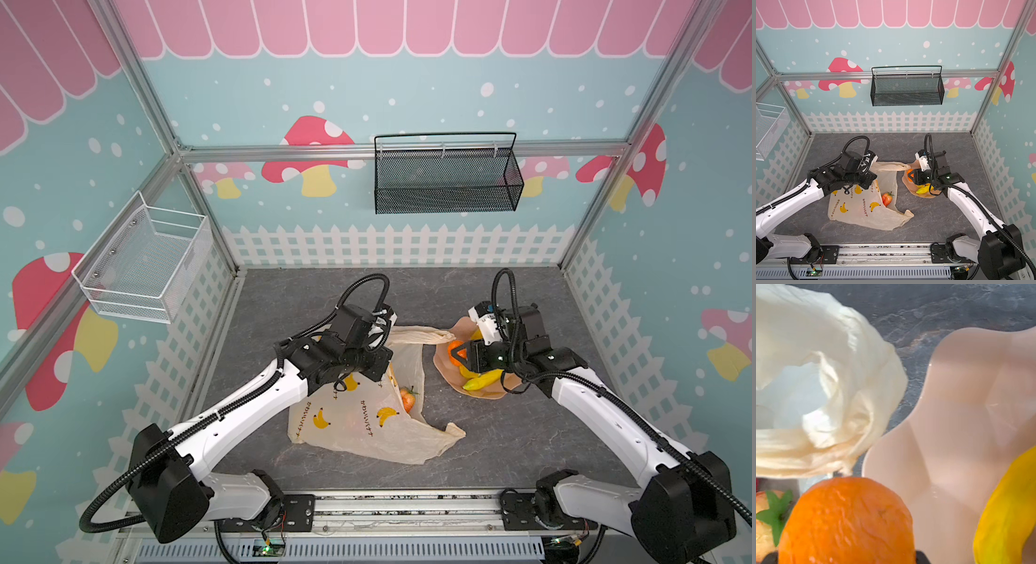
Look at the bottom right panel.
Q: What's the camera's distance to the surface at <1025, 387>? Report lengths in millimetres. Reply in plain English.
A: From the lens, the surface at <1025, 387> is about 235 millimetres away.
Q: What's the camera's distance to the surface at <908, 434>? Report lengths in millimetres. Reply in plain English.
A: From the lens, the surface at <908, 434> is about 222 millimetres away.
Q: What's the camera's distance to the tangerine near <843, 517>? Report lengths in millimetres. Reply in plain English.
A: From the lens, the tangerine near <843, 517> is about 81 millimetres away.
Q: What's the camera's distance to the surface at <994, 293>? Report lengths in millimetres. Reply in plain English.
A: From the lens, the surface at <994, 293> is about 290 millimetres away.
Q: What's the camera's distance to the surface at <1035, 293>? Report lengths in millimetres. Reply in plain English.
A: From the lens, the surface at <1035, 293> is about 281 millimetres away.
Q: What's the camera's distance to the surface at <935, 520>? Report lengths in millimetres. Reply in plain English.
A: From the lens, the surface at <935, 520> is about 232 millimetres away.
